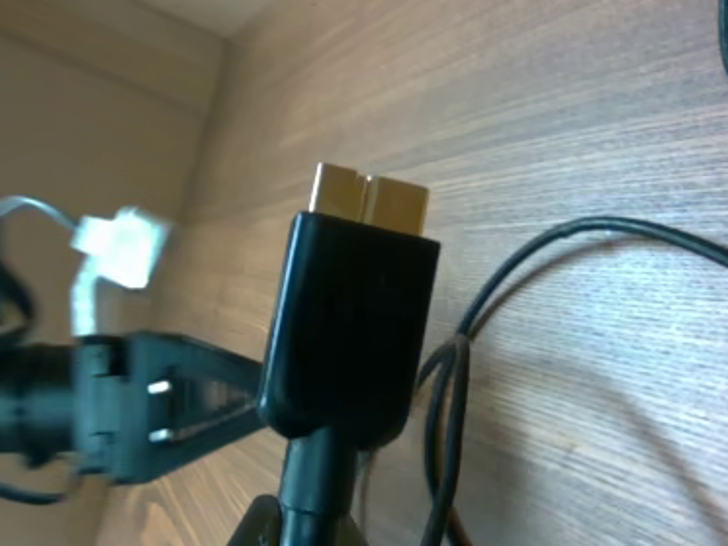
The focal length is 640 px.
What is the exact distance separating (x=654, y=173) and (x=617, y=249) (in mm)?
33

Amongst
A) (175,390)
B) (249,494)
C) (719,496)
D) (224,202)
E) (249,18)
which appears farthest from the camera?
(249,18)

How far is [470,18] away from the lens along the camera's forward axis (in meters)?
0.406

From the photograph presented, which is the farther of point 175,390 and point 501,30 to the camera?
point 501,30

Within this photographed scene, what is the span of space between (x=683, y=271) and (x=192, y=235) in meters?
0.662

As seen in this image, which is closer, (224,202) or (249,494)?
(249,494)

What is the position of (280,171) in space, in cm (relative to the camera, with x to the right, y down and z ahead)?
(-8.1, -9.7, 60.8)

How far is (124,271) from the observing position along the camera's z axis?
12.24 inches

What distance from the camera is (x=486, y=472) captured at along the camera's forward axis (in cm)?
29.6

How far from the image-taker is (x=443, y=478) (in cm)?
31.3

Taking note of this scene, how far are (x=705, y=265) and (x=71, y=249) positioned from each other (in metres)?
0.777

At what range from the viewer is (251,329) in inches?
22.41

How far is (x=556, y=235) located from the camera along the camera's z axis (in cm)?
28.3

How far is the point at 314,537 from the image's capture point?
7.4 centimetres

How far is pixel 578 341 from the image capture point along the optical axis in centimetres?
27.6

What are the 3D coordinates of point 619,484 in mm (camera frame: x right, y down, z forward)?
(94, 79, 243)

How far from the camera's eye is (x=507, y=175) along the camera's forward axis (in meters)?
0.340

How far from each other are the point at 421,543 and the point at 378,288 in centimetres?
27.5

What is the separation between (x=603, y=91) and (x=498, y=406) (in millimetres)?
152

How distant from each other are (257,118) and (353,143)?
0.835 ft

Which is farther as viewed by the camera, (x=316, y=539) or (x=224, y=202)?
(x=224, y=202)

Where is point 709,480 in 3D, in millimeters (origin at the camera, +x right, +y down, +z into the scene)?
(113, 69, 218)

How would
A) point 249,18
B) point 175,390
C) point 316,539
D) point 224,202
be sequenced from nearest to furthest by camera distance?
point 316,539, point 175,390, point 224,202, point 249,18
